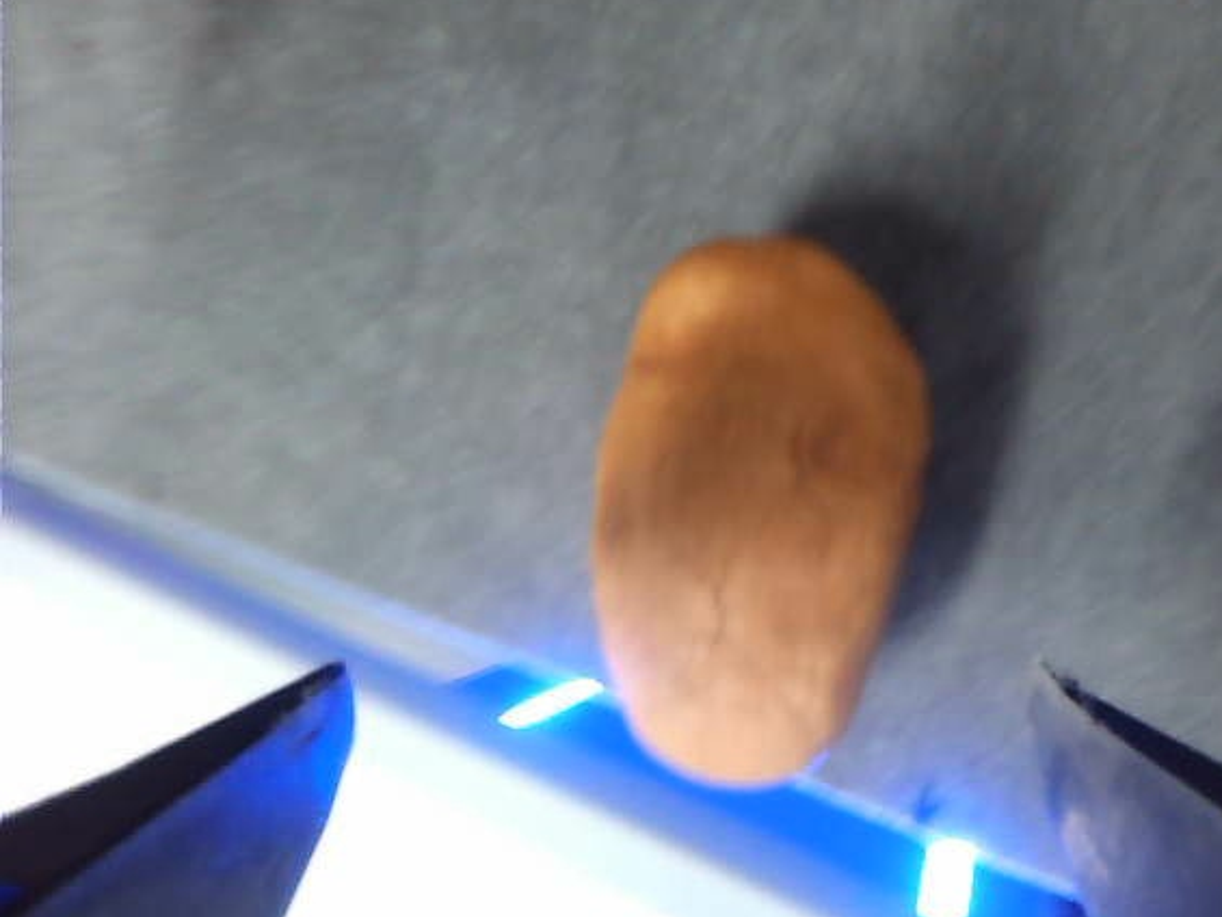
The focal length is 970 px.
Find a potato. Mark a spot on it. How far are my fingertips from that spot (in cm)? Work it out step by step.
Where the fingertips would meet: pixel (708, 691), depth ≈ 13.4 cm
Potato: pixel (762, 509), depth ≈ 15.4 cm
Forward = object depth - fingertip depth = 15.4 - 13.4 = 2.0 cm
Right of the fingertips ≈ 0.9 cm
Down from the fingertips ≈ -2.5 cm
Straight-line distance = √(forward² + right² + down²) = √(2.0² + 0.9² + (-2.5)²) = 3.3 cm
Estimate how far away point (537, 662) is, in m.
0.236
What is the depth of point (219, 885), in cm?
9.7
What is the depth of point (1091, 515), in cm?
18.5
